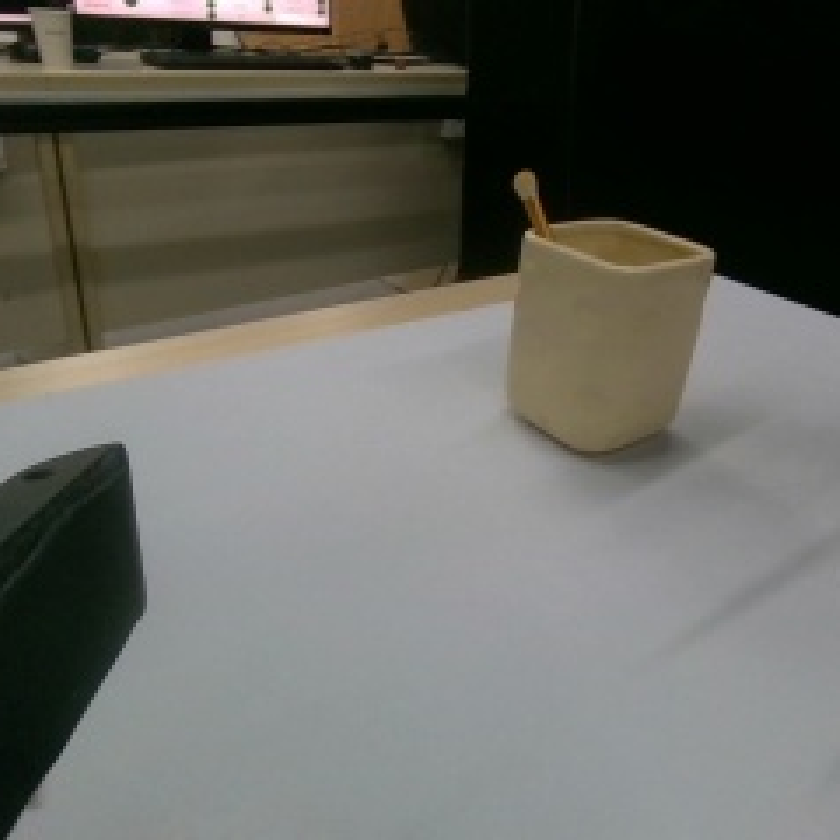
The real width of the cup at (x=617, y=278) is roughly 9.8 centimetres.
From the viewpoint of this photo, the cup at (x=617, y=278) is 36.9 centimetres away.
